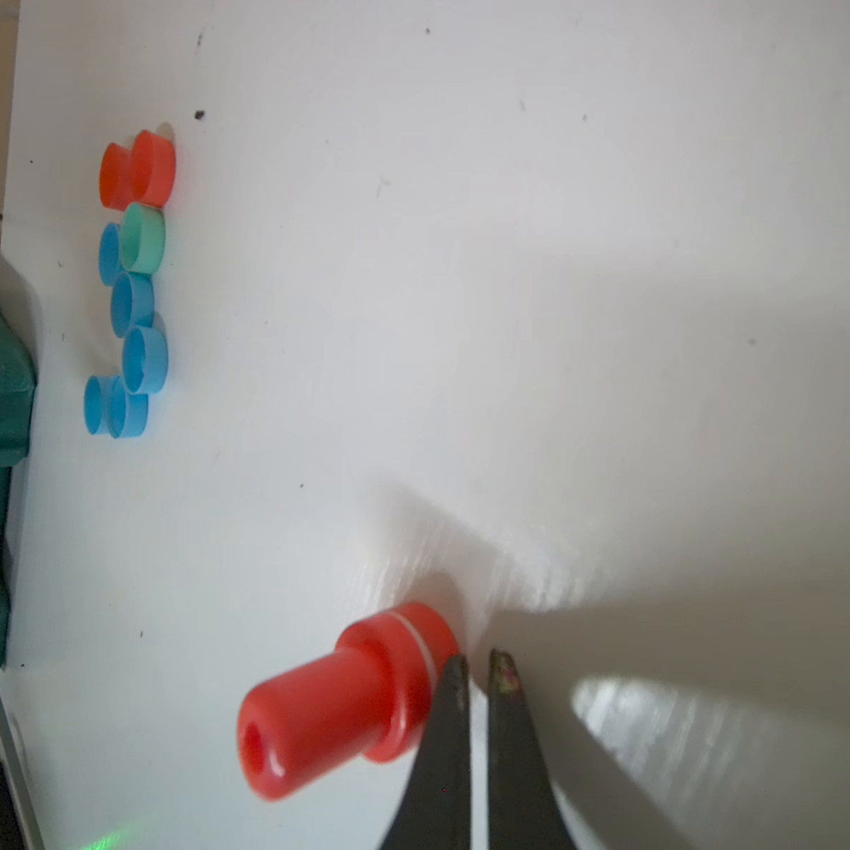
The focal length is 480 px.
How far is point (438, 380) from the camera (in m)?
0.104
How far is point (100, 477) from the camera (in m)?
0.230
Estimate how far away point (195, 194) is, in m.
0.171
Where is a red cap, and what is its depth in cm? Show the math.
Location: (349, 706)
Endpoints: (319, 658), (385, 761)
Span in the image = √((385 - 319)² + (761 - 658)²) = 122 px
Real span ≈ 2.3 cm
Depth = focal length · real span / span in the image = 480 · 2.3 / 122 = 9.0 cm
